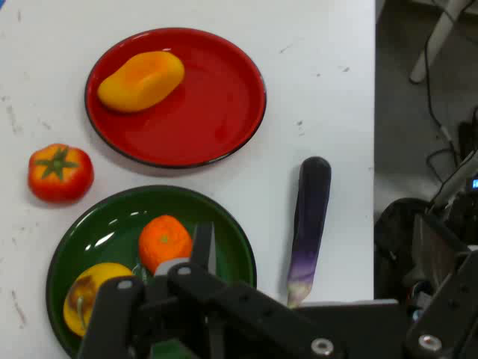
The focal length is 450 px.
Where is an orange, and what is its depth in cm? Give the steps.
Pixel: (165, 241)
Edges: (139, 253), (186, 230)
Size in pixels = sqrt((186 - 139)^2 + (253 - 230)^2) = 52 px
Real size ≈ 5.6 cm
Depth = focal length * real size / size in pixels = 450 * 5.6 / 52 = 48.5 cm
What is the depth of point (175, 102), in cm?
64.1
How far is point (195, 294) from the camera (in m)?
0.122
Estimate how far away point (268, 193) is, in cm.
58.3
